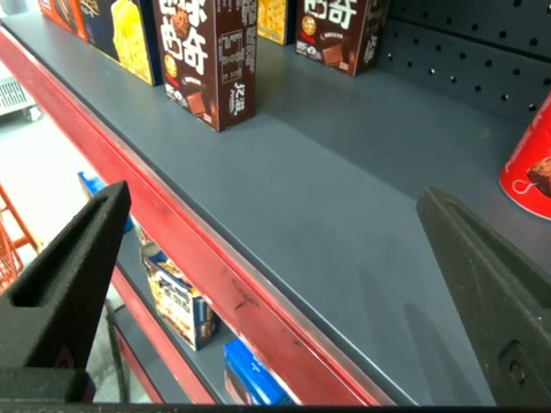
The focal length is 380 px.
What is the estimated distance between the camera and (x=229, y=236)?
0.262 m

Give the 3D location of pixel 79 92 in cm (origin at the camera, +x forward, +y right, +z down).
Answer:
(38.2, -20.5, -12.0)

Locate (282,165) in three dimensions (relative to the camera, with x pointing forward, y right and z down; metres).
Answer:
(0.315, 0.006, -0.034)

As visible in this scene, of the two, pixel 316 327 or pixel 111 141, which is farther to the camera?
pixel 111 141

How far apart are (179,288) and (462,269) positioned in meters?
0.481

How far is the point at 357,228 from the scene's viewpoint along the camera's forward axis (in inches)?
10.63

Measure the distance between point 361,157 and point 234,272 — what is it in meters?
0.152

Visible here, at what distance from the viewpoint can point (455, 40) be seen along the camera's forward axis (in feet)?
1.231

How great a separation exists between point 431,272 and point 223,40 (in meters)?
0.223

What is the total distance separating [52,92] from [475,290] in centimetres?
44.9

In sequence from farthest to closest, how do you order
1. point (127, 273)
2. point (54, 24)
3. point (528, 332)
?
point (127, 273)
point (54, 24)
point (528, 332)

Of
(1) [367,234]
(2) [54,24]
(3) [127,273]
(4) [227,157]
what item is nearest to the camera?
(1) [367,234]

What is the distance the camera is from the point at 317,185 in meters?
0.300

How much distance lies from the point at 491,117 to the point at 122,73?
38.6 cm

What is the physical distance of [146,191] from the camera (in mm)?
307

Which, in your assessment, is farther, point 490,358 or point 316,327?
point 316,327

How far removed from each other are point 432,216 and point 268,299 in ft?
0.444

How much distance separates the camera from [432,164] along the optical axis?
323mm

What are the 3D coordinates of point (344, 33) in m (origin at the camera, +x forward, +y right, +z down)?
(0.408, 0.074, -0.185)

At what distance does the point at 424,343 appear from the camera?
0.214 metres

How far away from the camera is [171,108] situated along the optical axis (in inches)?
14.50

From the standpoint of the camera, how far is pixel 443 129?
0.358 meters

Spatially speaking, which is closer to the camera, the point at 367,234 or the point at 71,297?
the point at 71,297
